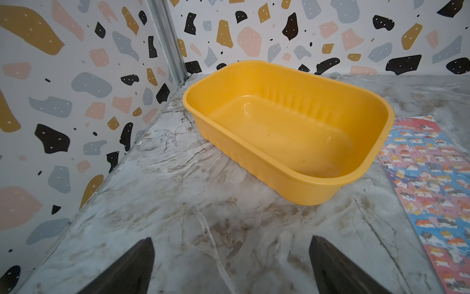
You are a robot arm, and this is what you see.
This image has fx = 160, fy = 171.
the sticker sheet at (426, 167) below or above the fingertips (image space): Above.
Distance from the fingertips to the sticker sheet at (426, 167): 10.0 inches.
